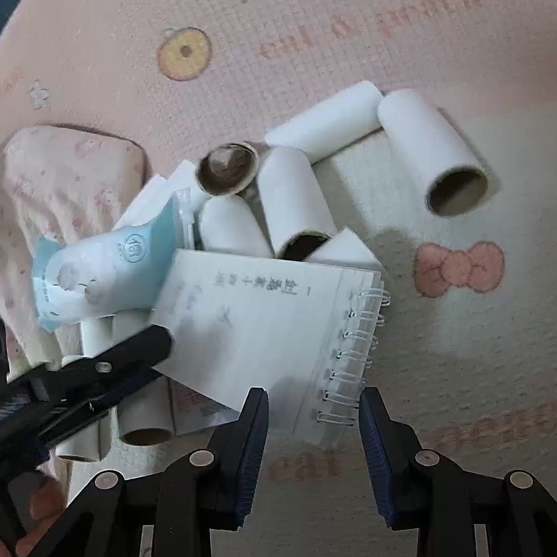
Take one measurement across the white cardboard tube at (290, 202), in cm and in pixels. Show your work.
Physical size: about 3.7 cm
Edges: (264, 212), (321, 192)
Size in the image = sqrt((321 - 264)^2 + (212 - 192)^2) = 60 px
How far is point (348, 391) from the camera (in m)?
0.122
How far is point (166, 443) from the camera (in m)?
0.189
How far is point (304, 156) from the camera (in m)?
0.209
